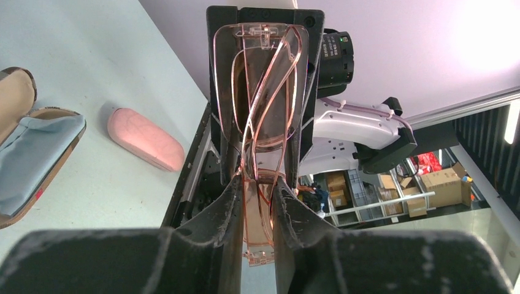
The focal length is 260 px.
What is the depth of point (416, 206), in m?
4.33
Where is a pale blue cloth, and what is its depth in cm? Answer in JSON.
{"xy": [33, 148], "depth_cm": 29.1}
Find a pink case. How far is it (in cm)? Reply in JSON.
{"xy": [134, 131], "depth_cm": 41.9}
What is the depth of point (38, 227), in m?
0.29
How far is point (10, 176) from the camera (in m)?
0.26
